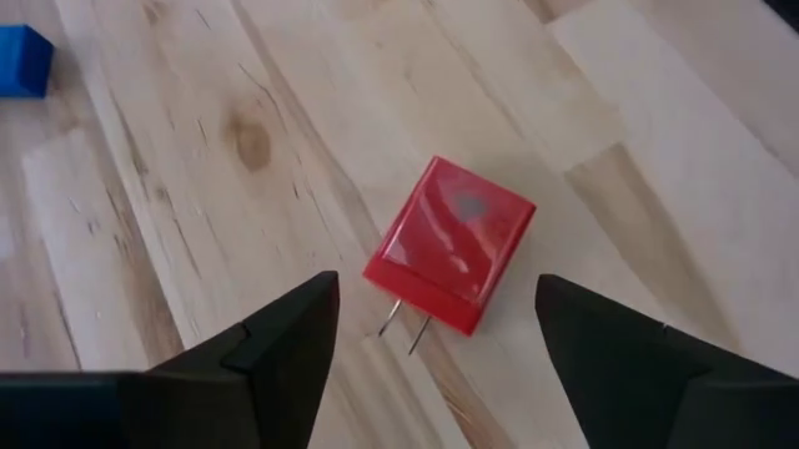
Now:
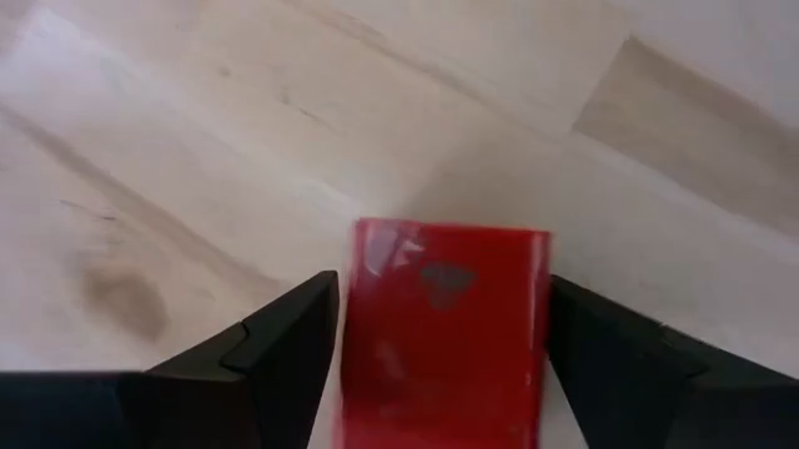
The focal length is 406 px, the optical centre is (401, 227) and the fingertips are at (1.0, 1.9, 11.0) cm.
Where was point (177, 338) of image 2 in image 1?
[268, 176]
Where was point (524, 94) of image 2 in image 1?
[543, 138]
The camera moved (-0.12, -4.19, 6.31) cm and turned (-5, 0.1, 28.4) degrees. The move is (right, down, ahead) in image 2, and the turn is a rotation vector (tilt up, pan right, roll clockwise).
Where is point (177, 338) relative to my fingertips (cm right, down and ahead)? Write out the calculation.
Same point in image 1: (268, 176)
Lens distortion: small
Without the rotation = (268, 176) rotated by (5, -0.1, -28.4) degrees = (249, 212)
Shift in y = 212 - 338 = -126 px
Pixels from centre = 212 - 227 = -15 px
Depth = (focal length * move down - pixels from centre * move ahead) / shift = (406 * (-4.19) - (-15) * 6.31) / (-126) = (-1701.14 - (-94.65)) / (-126) = -1606.49 / (-126) = 12.7 cm
Right of the camera = (x - centre x) * depth / focal length = (177 - 401) * 12.7 / 406 = -7.0 cm
Down from the camera = (y - centre y) * depth / focal length = (338 - 227) * 12.7 / 406 = 3.5 cm
From the fingertips = (right, down, depth) - fingertips = (-7.0, 3.5, 12.7) - (1.0, 1.9, 11.0) = (-8.0, 1.6, 1.7) cm
Between the fingers? no
